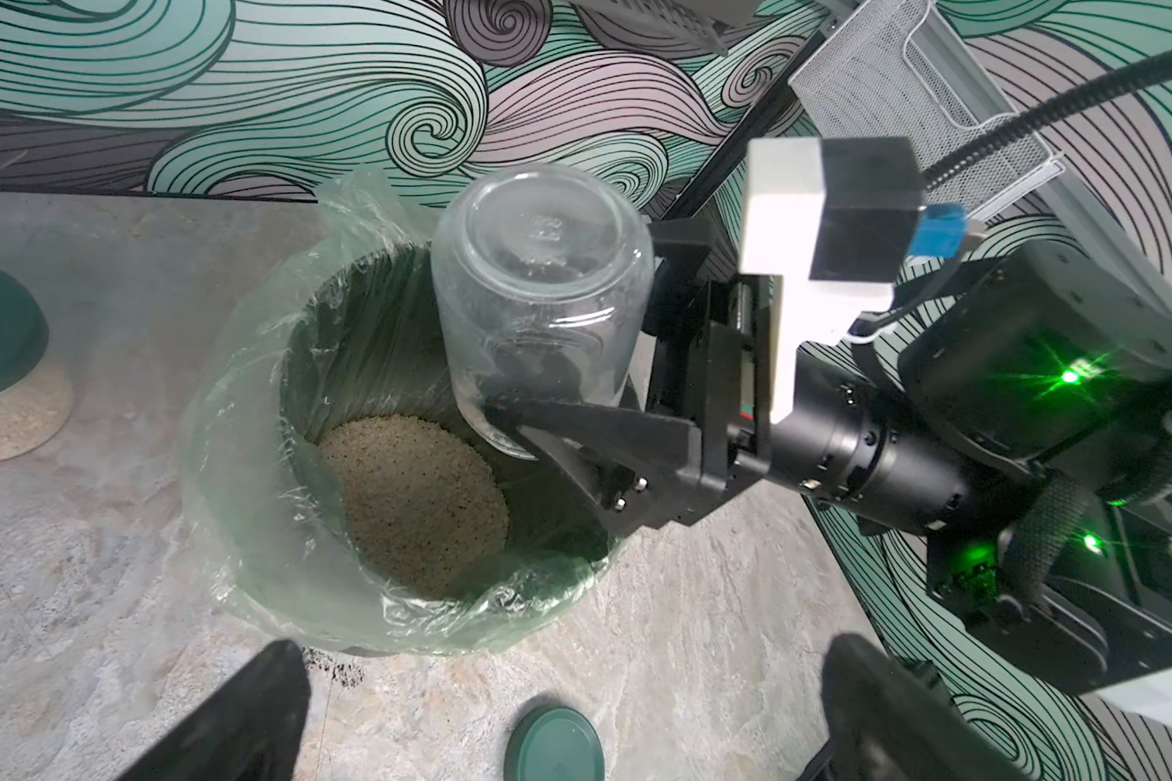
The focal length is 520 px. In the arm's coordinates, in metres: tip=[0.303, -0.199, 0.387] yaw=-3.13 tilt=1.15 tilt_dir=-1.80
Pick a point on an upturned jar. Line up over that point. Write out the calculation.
Upturned jar: pixel (541, 270)
Going straight down, the gripper lands at: (312, 730)
Error right in the image ≈ 0.004 m
Error up in the image ≈ 0.112 m
Image right, in the arm's axes = (cos(yaw), sin(yaw)) = (cos(-3.13), sin(-3.13)) = (-1.000, -0.012)
Image up, in the arm's axes = (-sin(yaw), cos(yaw)) = (0.012, -1.000)
Move = error right × image right + error up × image up = 0.004 × (-1.000, -0.012) + 0.112 × (0.012, -1.000) = (-0.003, -0.112) m
Target = tip + move = (0.303, -0.199) + (-0.003, -0.112) = (0.300, -0.311) m
Length of the move = √((-0.003)² + (-0.112)²) = 0.112 m
Lined up before the move (within 0.02 m)? 0.112 ≥ 0.02, so no
